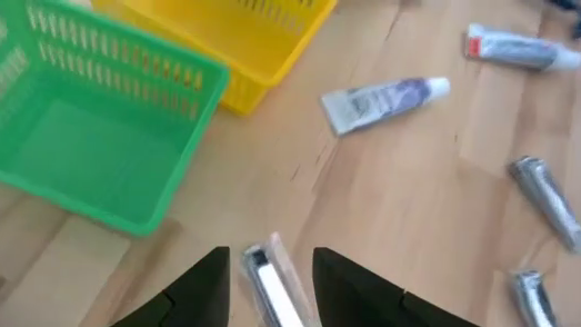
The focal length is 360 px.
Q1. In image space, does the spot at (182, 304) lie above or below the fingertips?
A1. Below.

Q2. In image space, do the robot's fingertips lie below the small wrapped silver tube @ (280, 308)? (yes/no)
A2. No.

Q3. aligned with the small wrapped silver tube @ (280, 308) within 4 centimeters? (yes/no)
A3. No.

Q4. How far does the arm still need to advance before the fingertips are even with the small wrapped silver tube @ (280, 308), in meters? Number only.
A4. 0.08

